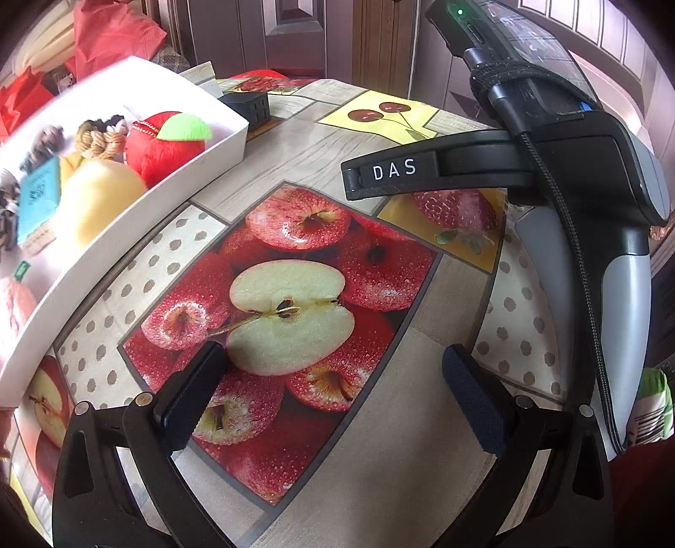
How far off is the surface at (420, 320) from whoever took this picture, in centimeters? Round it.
12 cm
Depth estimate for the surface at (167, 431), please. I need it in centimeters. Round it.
5 cm
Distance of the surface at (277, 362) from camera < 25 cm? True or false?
true
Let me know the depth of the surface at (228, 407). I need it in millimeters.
95 mm
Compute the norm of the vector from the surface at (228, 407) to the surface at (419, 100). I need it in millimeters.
625 mm
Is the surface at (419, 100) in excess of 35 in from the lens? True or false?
false
